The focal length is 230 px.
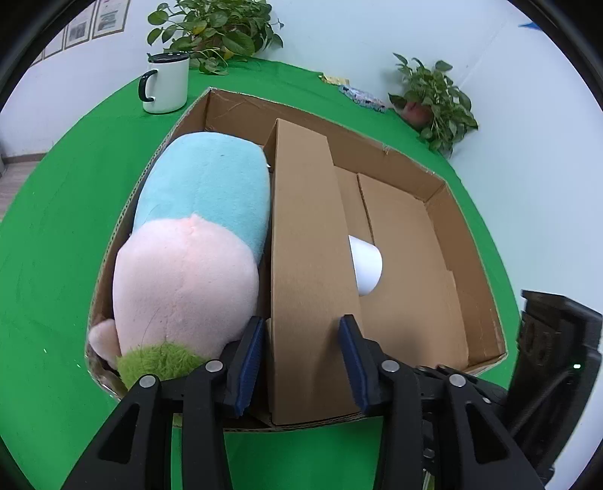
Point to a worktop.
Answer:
[56,245]

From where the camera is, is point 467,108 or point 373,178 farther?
point 467,108

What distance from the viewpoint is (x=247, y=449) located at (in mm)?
146

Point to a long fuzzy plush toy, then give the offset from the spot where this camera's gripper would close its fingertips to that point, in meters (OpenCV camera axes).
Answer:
(196, 256), offset (-0.050, -0.036, -0.027)

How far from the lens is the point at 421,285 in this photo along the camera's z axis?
0.31m

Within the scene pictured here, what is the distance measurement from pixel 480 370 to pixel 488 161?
88.0cm

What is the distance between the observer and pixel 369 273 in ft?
0.71

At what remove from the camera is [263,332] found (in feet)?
0.39

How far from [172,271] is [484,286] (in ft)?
1.28

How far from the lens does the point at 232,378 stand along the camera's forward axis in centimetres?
7.3

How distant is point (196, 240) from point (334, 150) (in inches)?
12.32

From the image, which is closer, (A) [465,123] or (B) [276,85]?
(B) [276,85]

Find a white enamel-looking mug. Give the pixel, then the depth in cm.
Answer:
(166,83), 26.6 cm

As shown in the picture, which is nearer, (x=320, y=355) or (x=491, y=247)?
(x=320, y=355)

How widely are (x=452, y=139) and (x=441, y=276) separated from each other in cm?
80.8

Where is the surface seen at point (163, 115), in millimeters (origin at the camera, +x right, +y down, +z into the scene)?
(-266, -280, 322)

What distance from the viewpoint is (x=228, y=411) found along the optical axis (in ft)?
0.20

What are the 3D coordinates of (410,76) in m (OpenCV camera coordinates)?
(0.487, -0.820, 0.701)

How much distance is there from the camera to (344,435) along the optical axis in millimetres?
180

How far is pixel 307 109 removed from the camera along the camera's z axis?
513 mm

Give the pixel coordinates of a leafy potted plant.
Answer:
[214, 30]

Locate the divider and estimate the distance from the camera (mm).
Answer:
(309,264), 147 mm
